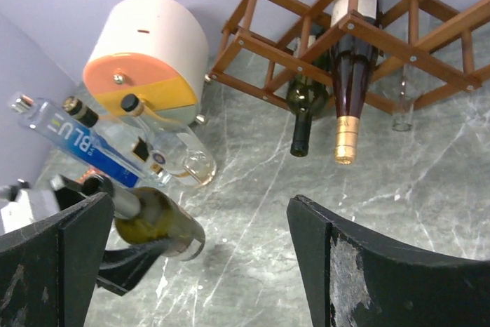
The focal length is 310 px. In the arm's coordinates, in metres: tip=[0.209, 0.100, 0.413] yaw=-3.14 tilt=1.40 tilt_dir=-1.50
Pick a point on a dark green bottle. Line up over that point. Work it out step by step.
Dark green bottle: pixel (308, 95)
Where the gripper would land: (309, 294)
Offset right in the picture: about 0.056 m
Offset up in the picture: about 0.303 m
Picture right, in the arm's axes = (cos(yaw), sin(yaw)) = (cos(-3.14), sin(-3.14)) = (-1.000, -0.002)
Picture up, in the arm's axes = (-sin(yaw), cos(yaw)) = (0.002, -1.000)
Move = offset right * picture right + offset up * picture up = 0.056 * (-1.000, -0.002) + 0.303 * (0.002, -1.000) = (-0.055, -0.303) m
Goal = tip + move = (0.209, 0.100) + (-0.055, -0.303) = (0.154, -0.203) m
Length of the move = sqrt((-0.055)^2 + (-0.303)^2) = 0.308 m
Lined up before the move (within 0.02 m)? 0.308 >= 0.02, so no
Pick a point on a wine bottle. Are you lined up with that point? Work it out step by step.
Wine bottle: pixel (151, 219)
Where the gripper would land: (309, 294)
Offset right in the picture: about -0.139 m
Offset up in the picture: about 0.061 m
Picture right, in the arm's axes = (cos(yaw), sin(yaw)) = (cos(-3.14), sin(-3.14)) = (-1.000, -0.002)
Picture up, in the arm's axes = (-sin(yaw), cos(yaw)) = (0.002, -1.000)
Move = offset right * picture right + offset up * picture up = -0.139 * (-1.000, -0.002) + 0.061 * (0.002, -1.000) = (0.139, -0.061) m
Goal = tip + move = (0.209, 0.100) + (0.139, -0.061) = (0.348, 0.039) m
Length of the move = sqrt(0.139^2 + (-0.061)^2) = 0.152 m
Lined up (within 0.02 m)? 0.152 >= 0.02, so no
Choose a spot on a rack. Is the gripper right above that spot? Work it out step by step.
Rack: pixel (411, 52)
Where the gripper would land: (309, 294)
Offset right in the picture: about 0.197 m
Offset up in the picture: about 0.276 m
Picture right, in the arm's axes = (cos(yaw), sin(yaw)) = (cos(-3.14), sin(-3.14)) = (-1.000, -0.002)
Picture up, in the arm's axes = (-sin(yaw), cos(yaw)) = (0.002, -1.000)
Move = offset right * picture right + offset up * picture up = 0.197 * (-1.000, -0.002) + 0.276 * (0.002, -1.000) = (-0.196, -0.276) m
Goal = tip + move = (0.209, 0.100) + (-0.196, -0.276) = (0.013, -0.176) m
Length of the move = sqrt((-0.196)^2 + (-0.276)^2) = 0.339 m
Lined up (within 0.02 m)? 0.339 >= 0.02, so no
